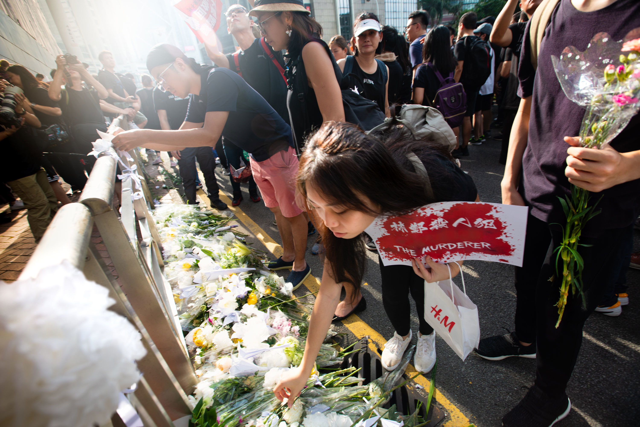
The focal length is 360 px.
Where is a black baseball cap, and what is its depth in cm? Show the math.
Position in the image: (163, 55)
Edge pixels: (146, 60), (181, 50)
Size in the image = √((181 − 146)² + (60 − 50)²) = 36 px
Physical size ≈ 16.5 cm
Depth = focal length × physical size / size in the image = 360 × 16.5 / 36 = 165.0 cm
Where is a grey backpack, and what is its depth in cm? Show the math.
Position in the image: (424, 125)
Edge pixels: (385, 118), (455, 135)
Size in the image = √((455 − 385)² + (135 − 118)²) = 72 px
Physical size ≈ 23.7 cm
Depth = focal length × physical size / size in the image = 360 × 23.7 / 72 = 118.5 cm
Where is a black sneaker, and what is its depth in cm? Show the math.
Position in the image: (504, 347)
Edge pixels: (478, 347), (535, 349)
Size in the image = √((535 − 478)² + (349 − 347)²) = 57 px
Physical size ≈ 21.6 cm
Depth = focal length × physical size / size in the image = 360 × 21.6 / 57 = 136.4 cm
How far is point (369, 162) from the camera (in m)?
0.87
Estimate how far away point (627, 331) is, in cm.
140.5
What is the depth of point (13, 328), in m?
0.49
